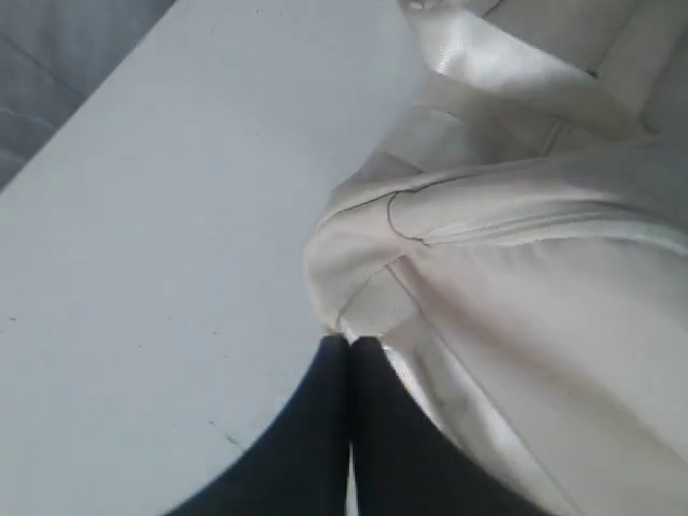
far object the surface at x=328, y=269 vs the surface at x=147, y=294 - The surface at x=147, y=294.
farther from lens, the surface at x=392, y=406 or the surface at x=117, y=361 - The surface at x=117, y=361.
the surface at x=104, y=146 depth from viewpoint - 397 mm.
d(the surface at x=328, y=269, the surface at x=104, y=146) - 218 mm.
camera depth of the surface at x=174, y=410 - 347 mm.
measured depth of the surface at x=96, y=165 - 395 mm.
the surface at x=174, y=410 to the surface at x=392, y=406 dist - 299 mm.
